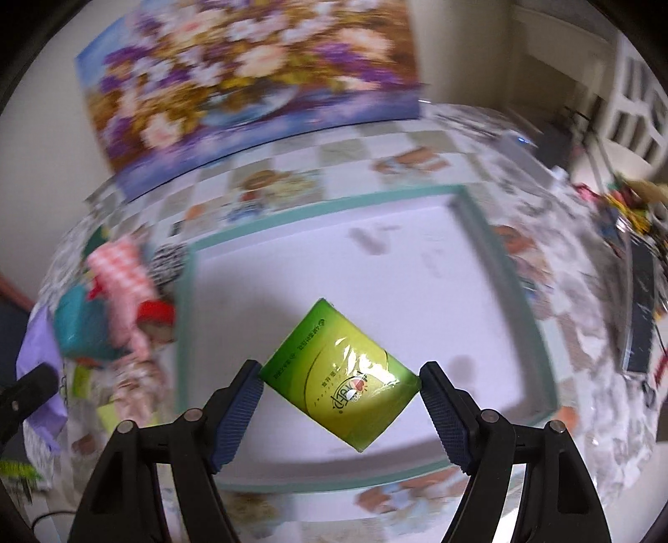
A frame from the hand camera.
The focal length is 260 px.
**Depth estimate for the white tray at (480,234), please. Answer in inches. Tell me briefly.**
The camera is 8.5 inches from the white tray at (480,234).

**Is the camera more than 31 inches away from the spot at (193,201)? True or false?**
false

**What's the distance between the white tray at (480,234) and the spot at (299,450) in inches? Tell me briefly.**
That's roughly 9.7 inches.

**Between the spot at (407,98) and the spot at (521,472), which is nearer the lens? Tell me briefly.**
Closer: the spot at (521,472)

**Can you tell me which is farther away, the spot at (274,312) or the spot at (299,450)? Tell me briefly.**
That would be the spot at (274,312).

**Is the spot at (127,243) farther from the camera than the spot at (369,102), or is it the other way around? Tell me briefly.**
The spot at (369,102) is further away.

